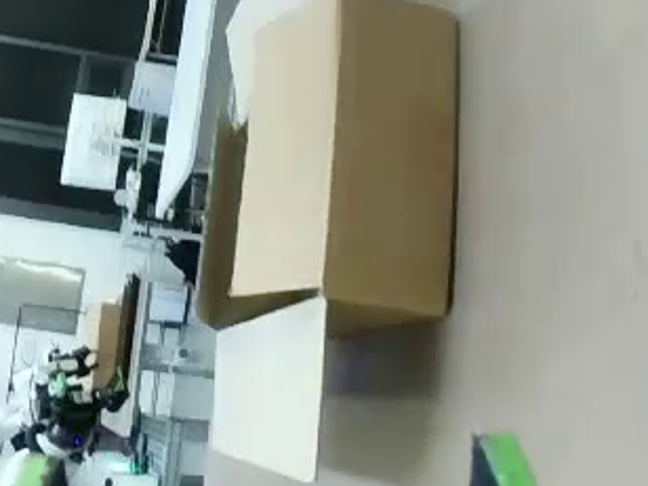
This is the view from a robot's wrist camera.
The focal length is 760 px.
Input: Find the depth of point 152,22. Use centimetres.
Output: approx. 497.6cm
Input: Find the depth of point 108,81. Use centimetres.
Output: approx. 493.4cm
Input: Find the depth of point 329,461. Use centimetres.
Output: approx. 73.2cm
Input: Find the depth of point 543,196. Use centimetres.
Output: approx. 47.1cm
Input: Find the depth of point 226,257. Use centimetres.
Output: approx. 79.5cm
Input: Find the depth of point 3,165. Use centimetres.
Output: approx. 474.6cm
